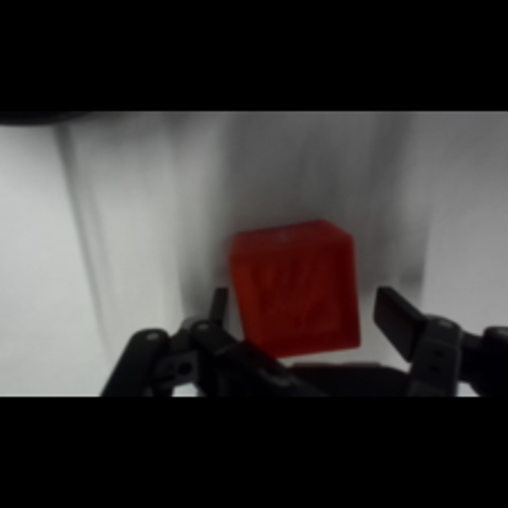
For a 3 centimetres opening, is the red cube narrow enough?
1: No 2: Yes
1
